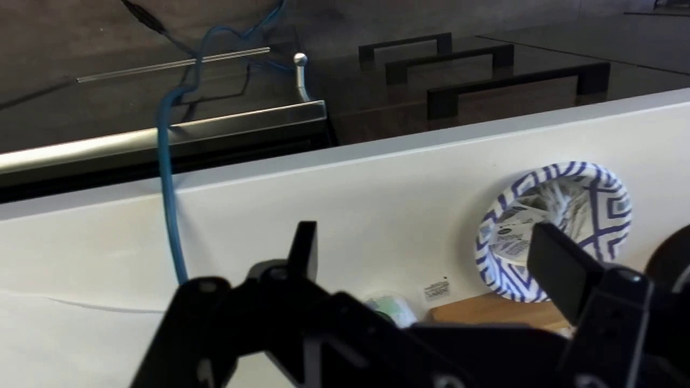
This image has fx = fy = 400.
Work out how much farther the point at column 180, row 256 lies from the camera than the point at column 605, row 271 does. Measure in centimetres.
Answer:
21.3 cm
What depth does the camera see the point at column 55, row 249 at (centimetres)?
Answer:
34.3 cm
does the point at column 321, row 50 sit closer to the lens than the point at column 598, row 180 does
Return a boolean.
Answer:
false
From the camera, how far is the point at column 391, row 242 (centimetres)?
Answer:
38.8 cm
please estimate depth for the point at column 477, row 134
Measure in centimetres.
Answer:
36.0 cm
